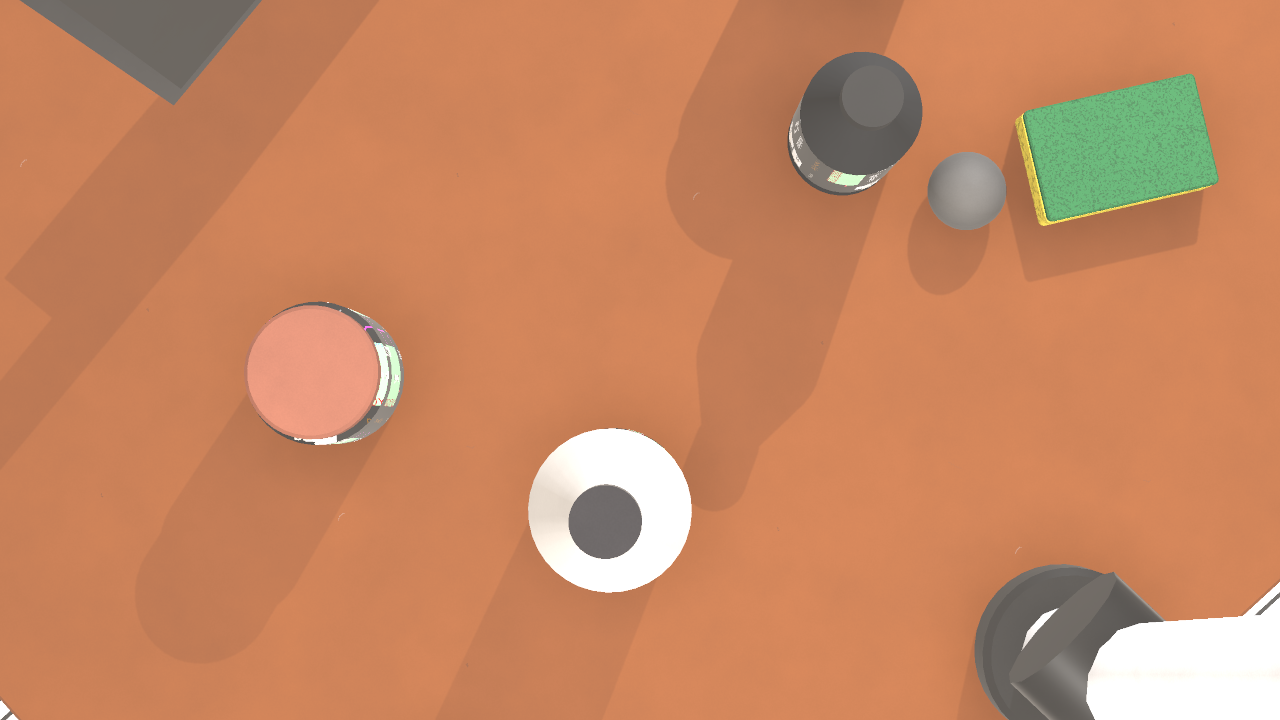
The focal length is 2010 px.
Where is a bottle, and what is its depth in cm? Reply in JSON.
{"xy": [854, 123], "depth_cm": 97.7}
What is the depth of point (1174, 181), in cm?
109.5
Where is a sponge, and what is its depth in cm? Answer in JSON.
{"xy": [1116, 149], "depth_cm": 109.6}
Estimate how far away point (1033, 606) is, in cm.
108.2
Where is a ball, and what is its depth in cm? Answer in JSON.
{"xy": [966, 190], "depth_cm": 108.2}
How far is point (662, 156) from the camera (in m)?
1.126
